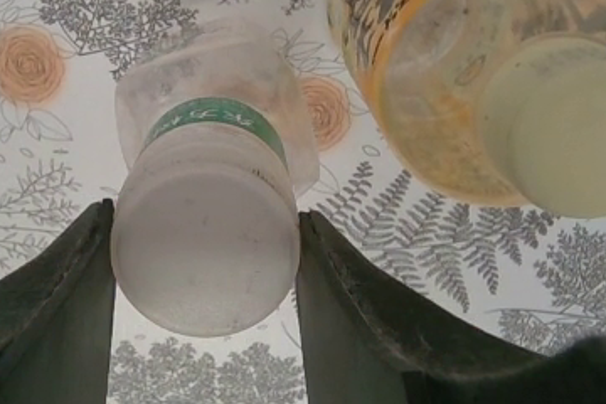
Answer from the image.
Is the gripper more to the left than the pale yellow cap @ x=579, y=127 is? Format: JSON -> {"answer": true}
